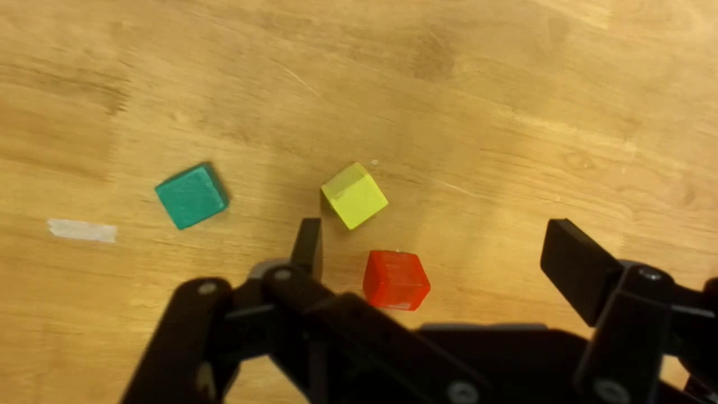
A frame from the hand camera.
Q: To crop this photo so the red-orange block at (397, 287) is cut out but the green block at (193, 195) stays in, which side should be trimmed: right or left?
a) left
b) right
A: b
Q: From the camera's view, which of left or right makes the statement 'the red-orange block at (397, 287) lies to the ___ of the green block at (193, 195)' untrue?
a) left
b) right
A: a
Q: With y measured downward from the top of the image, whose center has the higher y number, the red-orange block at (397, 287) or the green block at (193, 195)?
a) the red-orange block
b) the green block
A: a
